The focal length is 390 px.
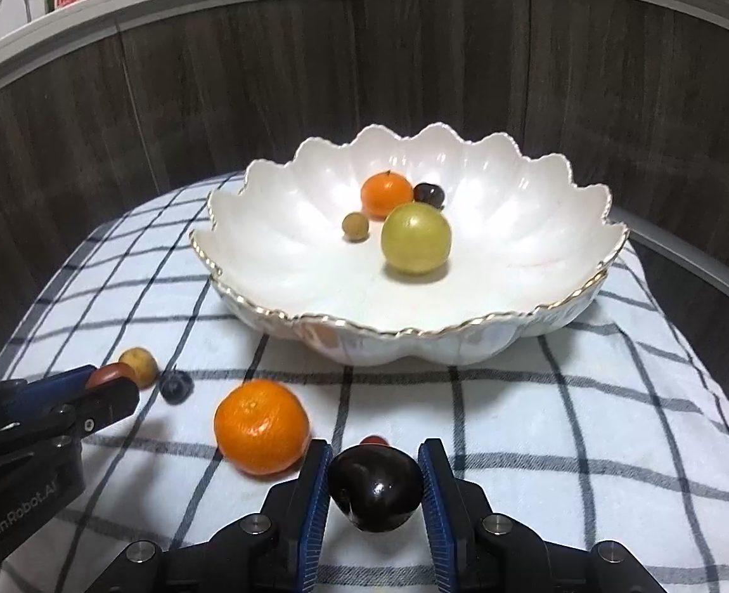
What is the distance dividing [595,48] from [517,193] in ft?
0.982

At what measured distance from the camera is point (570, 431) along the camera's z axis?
0.545ft

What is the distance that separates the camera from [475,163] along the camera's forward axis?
335 millimetres

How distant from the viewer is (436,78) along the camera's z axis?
59.0cm

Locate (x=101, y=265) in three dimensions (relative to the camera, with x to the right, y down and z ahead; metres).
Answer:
(-0.273, -0.041, 0.340)

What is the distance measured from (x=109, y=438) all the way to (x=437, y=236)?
0.777 feet

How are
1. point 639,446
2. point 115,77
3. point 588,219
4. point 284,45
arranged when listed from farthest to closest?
point 284,45, point 115,77, point 588,219, point 639,446

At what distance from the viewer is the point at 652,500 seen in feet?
0.416

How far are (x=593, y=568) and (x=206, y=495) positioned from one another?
166 millimetres

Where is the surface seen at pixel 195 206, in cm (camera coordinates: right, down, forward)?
(-19.5, -10.9, 41.7)

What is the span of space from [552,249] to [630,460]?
6.34 inches

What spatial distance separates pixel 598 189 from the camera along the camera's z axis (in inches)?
9.31

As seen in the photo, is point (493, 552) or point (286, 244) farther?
point (286, 244)

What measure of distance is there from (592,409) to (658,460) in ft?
0.156

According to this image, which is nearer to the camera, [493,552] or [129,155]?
[493,552]

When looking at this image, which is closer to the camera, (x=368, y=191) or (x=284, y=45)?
(x=368, y=191)

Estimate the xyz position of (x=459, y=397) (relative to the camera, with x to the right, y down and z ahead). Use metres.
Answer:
(0.050, 0.052, 0.194)

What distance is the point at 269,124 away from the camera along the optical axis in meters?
0.660

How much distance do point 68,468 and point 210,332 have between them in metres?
0.171

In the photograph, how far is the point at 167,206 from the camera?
1.418 feet

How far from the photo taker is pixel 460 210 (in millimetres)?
335

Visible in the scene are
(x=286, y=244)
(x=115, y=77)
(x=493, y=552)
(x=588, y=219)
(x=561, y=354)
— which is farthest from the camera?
(x=115, y=77)

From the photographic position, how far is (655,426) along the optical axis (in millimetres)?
156
